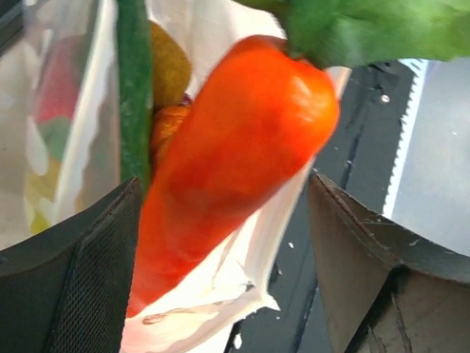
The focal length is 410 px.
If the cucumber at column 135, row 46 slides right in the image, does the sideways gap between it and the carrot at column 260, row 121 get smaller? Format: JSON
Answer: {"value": "yes"}
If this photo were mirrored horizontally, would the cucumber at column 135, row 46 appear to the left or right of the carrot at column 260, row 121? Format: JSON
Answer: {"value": "right"}
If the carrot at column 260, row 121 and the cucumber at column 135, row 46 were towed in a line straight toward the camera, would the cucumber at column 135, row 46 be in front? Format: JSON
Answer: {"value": "no"}
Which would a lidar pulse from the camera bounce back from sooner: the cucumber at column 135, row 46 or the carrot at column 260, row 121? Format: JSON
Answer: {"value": "the carrot"}
